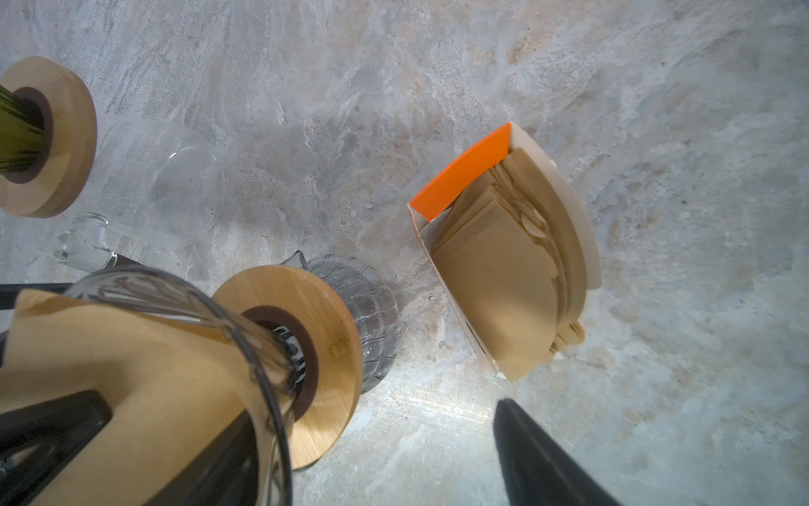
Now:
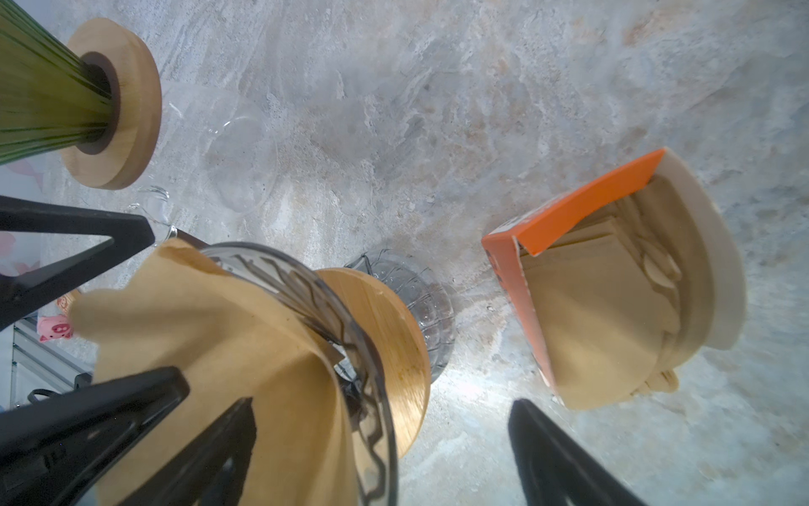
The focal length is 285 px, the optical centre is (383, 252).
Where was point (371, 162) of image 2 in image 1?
[313, 177]
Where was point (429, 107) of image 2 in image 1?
[360, 125]
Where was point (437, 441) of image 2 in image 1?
[398, 439]
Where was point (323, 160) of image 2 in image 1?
[268, 180]
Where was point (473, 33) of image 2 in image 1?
[391, 62]
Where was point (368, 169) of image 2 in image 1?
[310, 184]
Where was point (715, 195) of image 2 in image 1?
[593, 174]
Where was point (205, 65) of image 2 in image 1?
[150, 103]
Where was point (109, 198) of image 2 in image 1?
[49, 242]
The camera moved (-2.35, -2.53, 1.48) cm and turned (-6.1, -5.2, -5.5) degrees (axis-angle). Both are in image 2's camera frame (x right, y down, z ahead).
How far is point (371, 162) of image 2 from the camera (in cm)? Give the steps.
In image 1: (313, 177)
Lens distortion: small
With the camera's turn undone = (313, 177) rotated by (6.1, 5.2, 5.5) degrees = (347, 140)
Disparity in x = 347 - 371 = -24 px
Pixels from centre = 347 - 383 = -36 px
Depth = (focal length * move right - pixels from centre * move ahead) / disparity = (285 * (-2.35) - (-36) * 1.48) / (-24) = (-669.75 - (-53.28)) / (-24) = -616.47 / (-24) = 25.7 cm
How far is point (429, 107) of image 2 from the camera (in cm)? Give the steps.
In image 1: (360, 125)
Lens distortion: small, but non-square pixels can throw off triangulation
Depth ~ 23.1 cm
